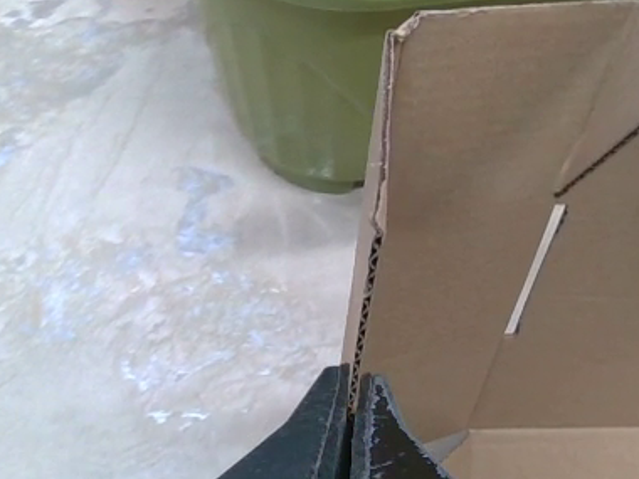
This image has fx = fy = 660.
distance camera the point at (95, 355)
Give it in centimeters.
~33.3 cm
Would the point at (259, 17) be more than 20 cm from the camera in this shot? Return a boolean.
true
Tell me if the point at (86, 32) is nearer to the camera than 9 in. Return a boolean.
false
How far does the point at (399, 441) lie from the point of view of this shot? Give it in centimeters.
~9.9 cm
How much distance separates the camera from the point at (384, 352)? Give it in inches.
~8.2 in
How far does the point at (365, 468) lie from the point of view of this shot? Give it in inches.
~3.5 in
